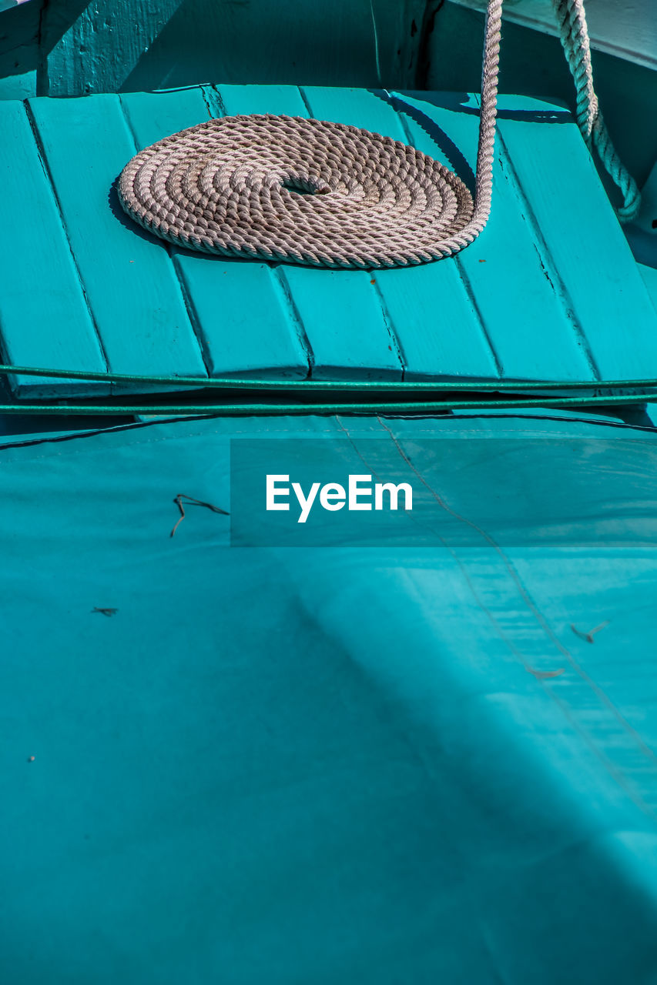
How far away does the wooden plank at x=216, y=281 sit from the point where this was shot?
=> ~1914 millimetres.
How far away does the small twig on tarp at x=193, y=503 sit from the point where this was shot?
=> ~1573 millimetres.
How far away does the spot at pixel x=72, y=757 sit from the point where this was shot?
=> ~1280 millimetres.
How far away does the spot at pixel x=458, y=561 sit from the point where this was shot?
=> ~1423 millimetres.
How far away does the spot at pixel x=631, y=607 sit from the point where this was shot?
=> ~1394 millimetres.
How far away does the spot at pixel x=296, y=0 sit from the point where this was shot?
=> ~2198 millimetres.
